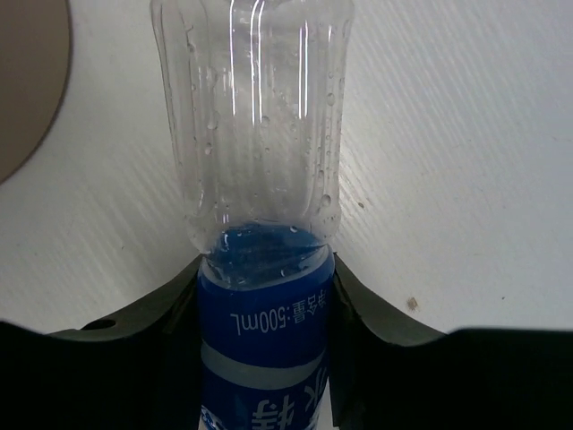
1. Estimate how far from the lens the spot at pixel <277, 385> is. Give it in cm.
10.5 centimetres
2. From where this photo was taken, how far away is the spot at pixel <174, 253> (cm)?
16.4 centimetres
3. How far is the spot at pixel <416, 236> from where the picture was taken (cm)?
16.8 centimetres
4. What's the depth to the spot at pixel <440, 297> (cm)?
17.3 centimetres
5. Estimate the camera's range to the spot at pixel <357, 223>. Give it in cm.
16.6 centimetres
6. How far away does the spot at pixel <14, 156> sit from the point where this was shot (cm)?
15.1 centimetres
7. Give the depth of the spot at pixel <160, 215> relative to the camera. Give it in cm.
16.1 centimetres
